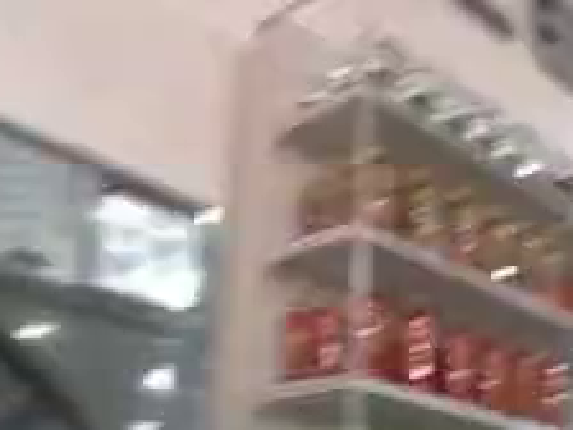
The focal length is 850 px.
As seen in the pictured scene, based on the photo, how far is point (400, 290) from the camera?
199.4 cm

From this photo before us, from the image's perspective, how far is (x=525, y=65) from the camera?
3174 millimetres

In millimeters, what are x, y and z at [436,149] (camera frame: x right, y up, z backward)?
(346, 149, -2046)

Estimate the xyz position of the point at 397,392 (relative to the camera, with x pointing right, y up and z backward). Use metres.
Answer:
(0.220, -0.356, -1.698)

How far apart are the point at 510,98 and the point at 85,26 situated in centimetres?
169.6

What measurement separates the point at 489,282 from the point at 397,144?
1.262 feet

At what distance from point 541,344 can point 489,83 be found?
1.011 metres

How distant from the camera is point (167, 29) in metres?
2.009

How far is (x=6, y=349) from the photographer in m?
0.633

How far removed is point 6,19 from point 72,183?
1.137m

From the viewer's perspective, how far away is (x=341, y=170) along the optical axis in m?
1.952

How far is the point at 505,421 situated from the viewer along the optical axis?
1.921 metres

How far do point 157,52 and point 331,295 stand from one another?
2.239 ft

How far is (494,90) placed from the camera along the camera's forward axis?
9.789ft

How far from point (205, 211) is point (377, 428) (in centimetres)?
118.6

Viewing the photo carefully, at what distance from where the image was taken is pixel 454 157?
2086 millimetres

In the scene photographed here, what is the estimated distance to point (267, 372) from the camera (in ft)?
6.075

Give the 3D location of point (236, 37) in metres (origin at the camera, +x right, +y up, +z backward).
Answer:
(-0.130, 0.442, -2.165)
